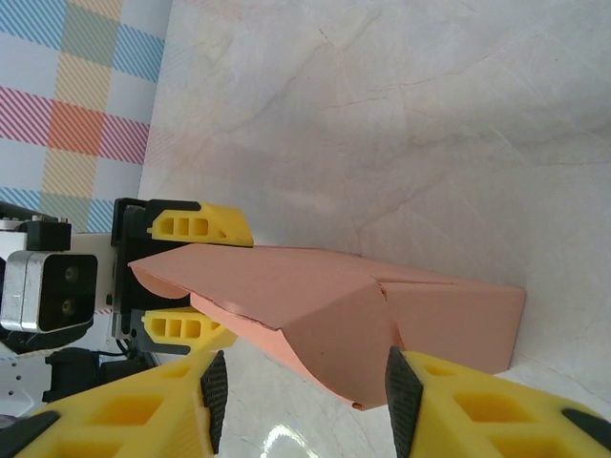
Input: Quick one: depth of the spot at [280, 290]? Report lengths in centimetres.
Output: I'd say 13.1 centimeters.
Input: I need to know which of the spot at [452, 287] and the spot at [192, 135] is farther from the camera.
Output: Probably the spot at [192, 135].
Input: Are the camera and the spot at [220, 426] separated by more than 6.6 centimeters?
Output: yes
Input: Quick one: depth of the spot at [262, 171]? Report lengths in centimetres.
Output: Looks like 37.9 centimeters.
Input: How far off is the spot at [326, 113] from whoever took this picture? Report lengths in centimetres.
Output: It's roughly 30.6 centimeters from the lens.
